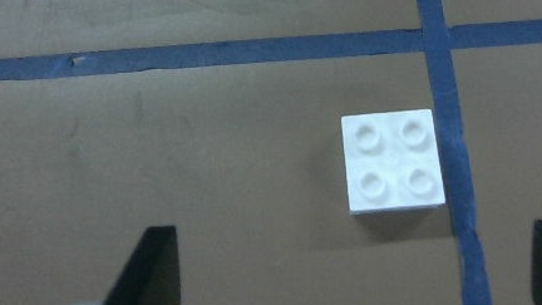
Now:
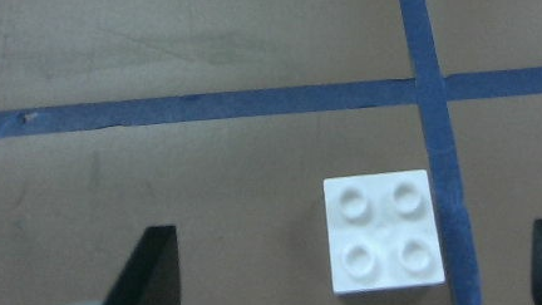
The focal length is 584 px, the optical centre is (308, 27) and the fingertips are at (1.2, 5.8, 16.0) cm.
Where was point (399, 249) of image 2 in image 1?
[406, 175]
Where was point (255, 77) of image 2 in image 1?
[278, 26]
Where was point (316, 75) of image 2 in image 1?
[333, 25]
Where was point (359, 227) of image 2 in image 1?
[372, 157]
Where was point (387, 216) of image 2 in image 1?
[396, 148]
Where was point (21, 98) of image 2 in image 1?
[69, 43]
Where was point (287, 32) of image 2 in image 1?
out of view
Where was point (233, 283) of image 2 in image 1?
[263, 203]
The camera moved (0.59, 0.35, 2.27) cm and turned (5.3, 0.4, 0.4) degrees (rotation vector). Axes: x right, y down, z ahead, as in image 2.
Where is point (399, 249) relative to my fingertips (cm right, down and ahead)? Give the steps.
In image 1: (406, 175)
Lens distortion: small
With the camera's turn undone = (406, 175) rotated by (-5.3, -0.4, -0.4) degrees = (406, 233)
Parallax in y = 233 - 249 = -16 px
Pixels from centre = 233 - 27 = 206 px
Depth = (focal length * move down - pixels from centre * move ahead) / parallax = (584 * 0.35 - 206 * 2.27) / (-16) = (204.4 - 467.62) / (-16) = -263.22 / (-16) = 16.5 cm
Right of the camera = (x - centre x) * depth / focal length = (399 - 308) * 16.5 / 584 = 2.6 cm
Down from the camera = (y - centre y) * depth / focal length = (249 - 27) * 16.5 / 584 = 6.3 cm
Offset = (right, down, depth) - fingertips = (2.6, 6.3, 16.5) - (1.2, 5.8, 16.0) = (1.4, 0.5, 0.5) cm
Would closing now pinch that exact spot? yes
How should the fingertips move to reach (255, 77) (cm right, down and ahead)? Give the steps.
In image 1: (278, 26)
Lens distortion: small
With the camera's turn undone = (278, 26) rotated by (-5.3, -0.4, -0.4) degrees = (274, 80)
Parallax in x = 274 - 255 = 19 px
Pixels from centre = 274 - 308 = -34 px
Depth = (focal length * move right - pixels from centre * move ahead) / parallax = (584 * 0.59 - (-34) * 2.27) / 19 = (344.56 - (-77.18)) / 19 = 421.74 / 19 = 22.2 cm
Right of the camera = (x - centre x) * depth / focal length = (255 - 308) * 22.2 / 584 = -2.0 cm
Down from the camera = (y - centre y) * depth / focal length = (77 - 27) * 22.2 / 584 = 1.9 cm
Offset = (right, down, depth) - fingertips = (-2.0, 1.9, 22.2) - (1.2, 5.8, 16.0) = (-3.2, -3.9, 6.2) cm
Would closing now pinch that exact spot? no
